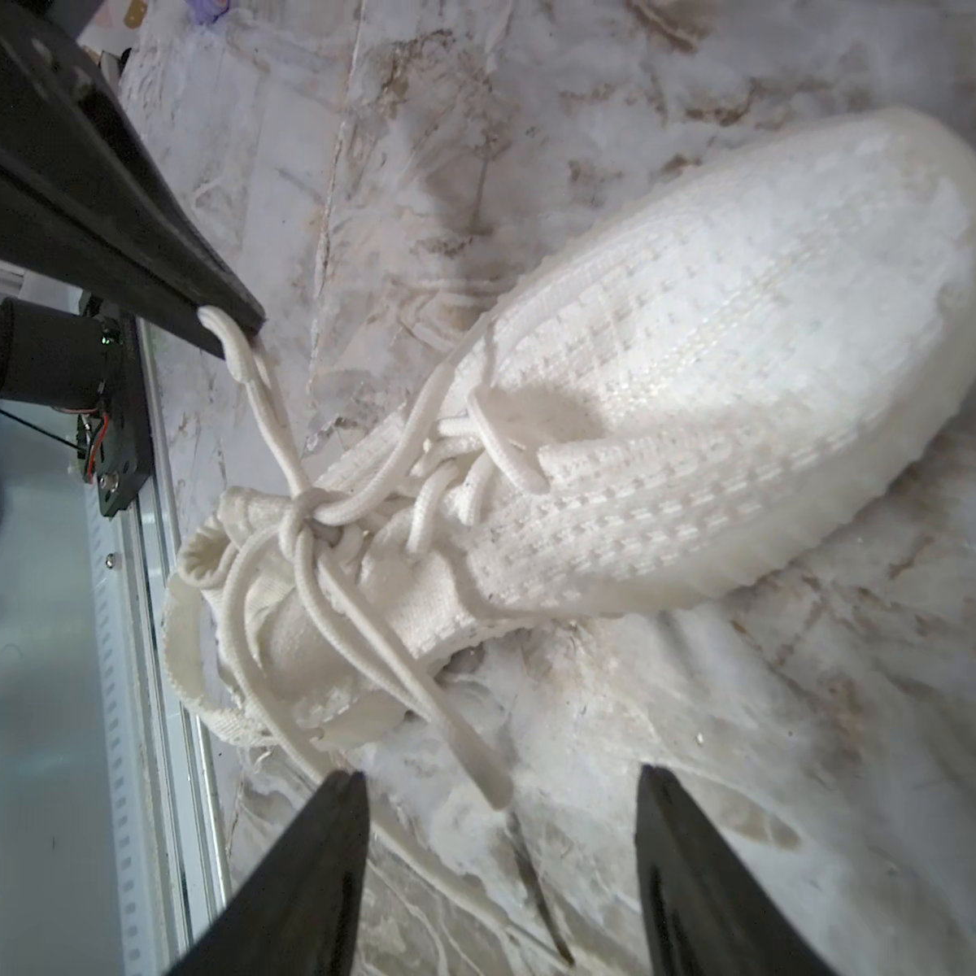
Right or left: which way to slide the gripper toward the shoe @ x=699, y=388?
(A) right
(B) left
A
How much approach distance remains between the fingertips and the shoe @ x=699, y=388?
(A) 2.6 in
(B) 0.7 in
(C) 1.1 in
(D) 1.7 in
D
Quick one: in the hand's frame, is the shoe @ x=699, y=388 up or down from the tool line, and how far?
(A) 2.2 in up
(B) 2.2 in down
A
